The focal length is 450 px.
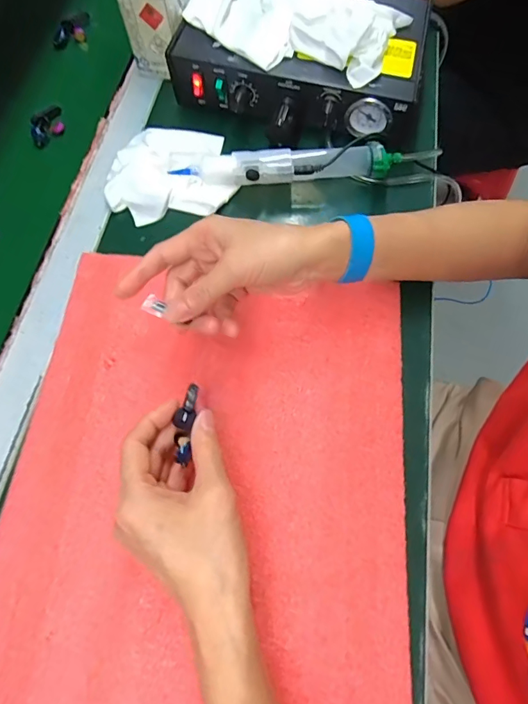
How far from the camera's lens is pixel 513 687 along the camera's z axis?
26.2cm

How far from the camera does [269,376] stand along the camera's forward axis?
0.345 m

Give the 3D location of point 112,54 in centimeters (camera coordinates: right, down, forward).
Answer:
(-17.8, -35.3, 51.5)

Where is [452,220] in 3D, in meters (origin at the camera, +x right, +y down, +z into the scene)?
(0.138, -0.097, 0.312)

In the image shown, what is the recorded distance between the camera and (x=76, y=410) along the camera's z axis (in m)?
0.339

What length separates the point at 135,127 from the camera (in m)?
0.432

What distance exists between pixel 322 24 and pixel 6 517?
45.9 cm

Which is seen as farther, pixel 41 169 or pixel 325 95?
pixel 41 169

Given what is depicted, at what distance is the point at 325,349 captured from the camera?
351mm

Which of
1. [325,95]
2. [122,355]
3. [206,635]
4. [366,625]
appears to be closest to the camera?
[206,635]

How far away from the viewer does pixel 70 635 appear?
0.296m

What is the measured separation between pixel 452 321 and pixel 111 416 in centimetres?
46.1

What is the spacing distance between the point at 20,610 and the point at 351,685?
0.676 ft

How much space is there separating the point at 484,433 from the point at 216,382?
0.214 metres

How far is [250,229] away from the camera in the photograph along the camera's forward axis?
28.1cm

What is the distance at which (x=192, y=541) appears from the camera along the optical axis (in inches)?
9.76

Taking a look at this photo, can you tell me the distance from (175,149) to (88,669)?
389mm

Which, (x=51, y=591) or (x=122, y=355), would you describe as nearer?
(x=51, y=591)

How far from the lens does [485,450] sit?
0.341m

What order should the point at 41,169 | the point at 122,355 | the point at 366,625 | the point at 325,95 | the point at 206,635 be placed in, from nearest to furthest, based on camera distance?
the point at 206,635 < the point at 366,625 < the point at 122,355 < the point at 325,95 < the point at 41,169

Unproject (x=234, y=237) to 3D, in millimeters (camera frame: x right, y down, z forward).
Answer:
(-18, -74, 281)

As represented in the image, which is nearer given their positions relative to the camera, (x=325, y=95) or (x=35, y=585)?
(x=35, y=585)

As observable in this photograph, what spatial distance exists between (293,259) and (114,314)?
16.1cm
